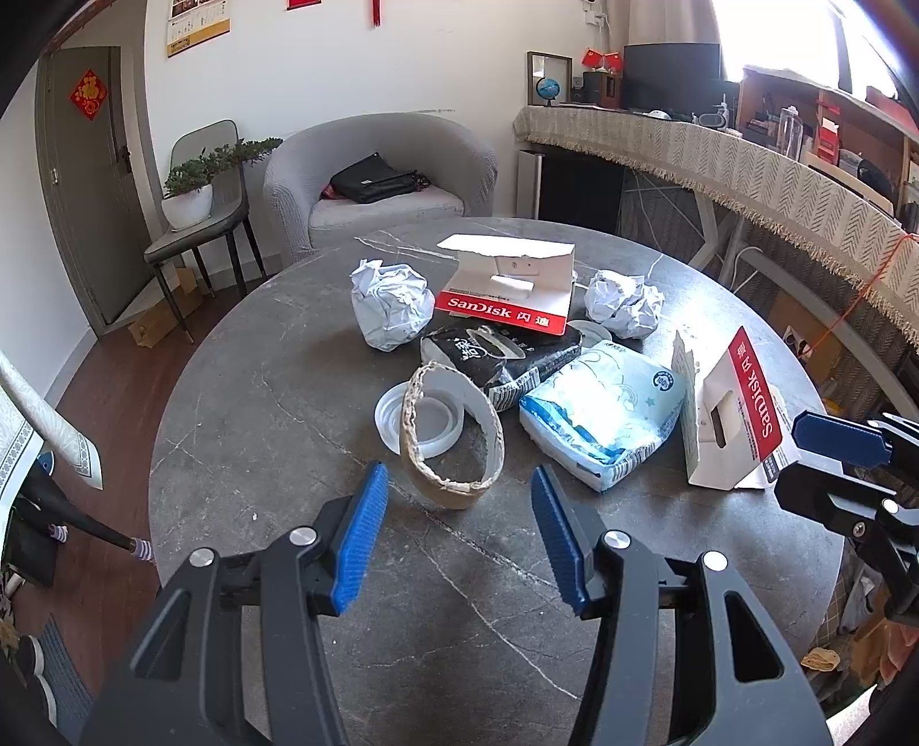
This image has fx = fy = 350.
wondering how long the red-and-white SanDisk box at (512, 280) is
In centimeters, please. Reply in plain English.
close to 7.5 cm

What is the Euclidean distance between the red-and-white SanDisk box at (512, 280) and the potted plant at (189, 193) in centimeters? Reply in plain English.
The distance is about 131.1 cm.

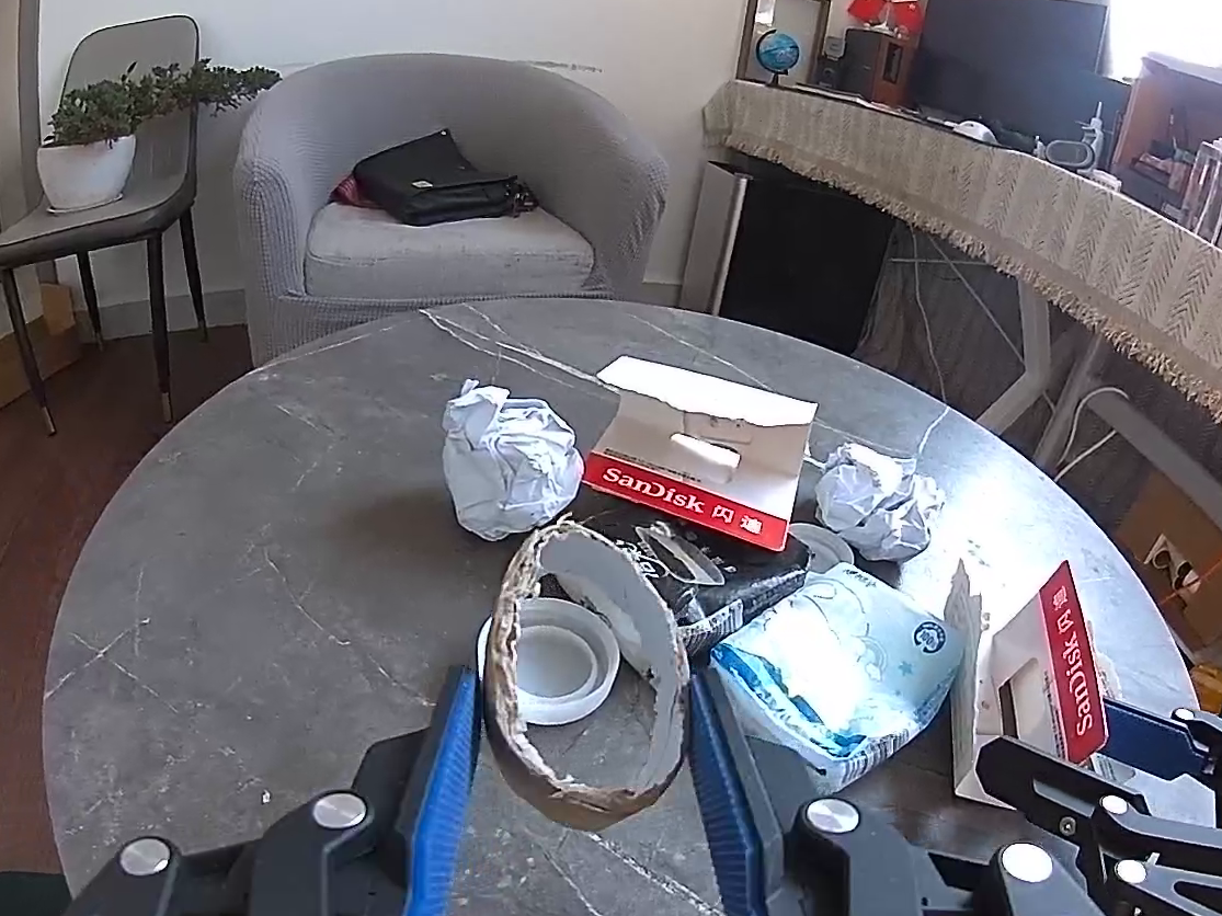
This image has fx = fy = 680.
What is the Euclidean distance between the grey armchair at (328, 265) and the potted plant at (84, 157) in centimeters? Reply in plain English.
The distance is about 61.8 cm.

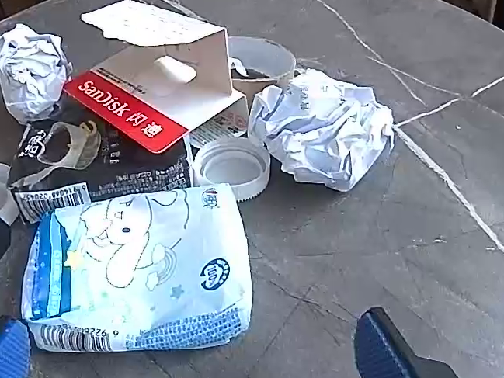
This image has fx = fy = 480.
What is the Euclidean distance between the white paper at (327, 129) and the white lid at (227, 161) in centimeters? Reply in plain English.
The distance is about 4.6 cm.

